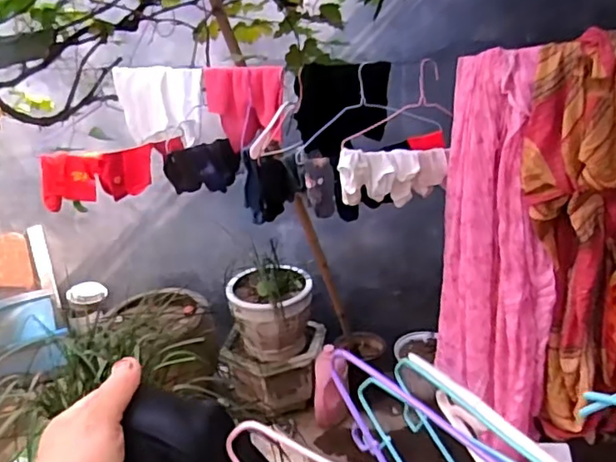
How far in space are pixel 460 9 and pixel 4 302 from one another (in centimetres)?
232.1

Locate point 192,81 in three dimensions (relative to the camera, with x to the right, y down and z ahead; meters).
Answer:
(-0.281, -0.365, 1.369)

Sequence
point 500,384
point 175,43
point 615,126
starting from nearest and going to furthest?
1. point 615,126
2. point 500,384
3. point 175,43

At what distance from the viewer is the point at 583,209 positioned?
1093 mm

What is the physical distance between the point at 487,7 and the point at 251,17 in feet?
2.673

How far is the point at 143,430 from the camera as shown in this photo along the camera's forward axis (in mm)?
330

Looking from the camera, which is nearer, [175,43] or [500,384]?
[500,384]

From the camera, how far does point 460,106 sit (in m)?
1.166

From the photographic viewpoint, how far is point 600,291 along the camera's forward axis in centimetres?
114.4

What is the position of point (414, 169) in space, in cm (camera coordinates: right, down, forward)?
(22.9, -13.2, 121.2)

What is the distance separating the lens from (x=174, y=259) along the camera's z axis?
268.2 cm

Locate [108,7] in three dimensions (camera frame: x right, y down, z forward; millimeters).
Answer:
(-601, -672, 1693)

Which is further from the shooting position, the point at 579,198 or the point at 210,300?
the point at 210,300

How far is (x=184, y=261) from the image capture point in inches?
105.34

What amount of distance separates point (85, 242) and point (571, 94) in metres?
2.243

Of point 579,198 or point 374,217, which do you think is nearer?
point 579,198

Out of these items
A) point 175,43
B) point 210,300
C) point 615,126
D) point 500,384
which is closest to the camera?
point 615,126

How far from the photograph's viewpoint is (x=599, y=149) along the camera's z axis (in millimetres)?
1010

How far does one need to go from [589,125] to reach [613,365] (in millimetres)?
503

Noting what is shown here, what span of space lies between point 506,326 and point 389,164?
43.6 cm

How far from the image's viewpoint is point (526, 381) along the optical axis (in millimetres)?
1237

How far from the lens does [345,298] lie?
8.098 feet

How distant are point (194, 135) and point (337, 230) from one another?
1.024 m
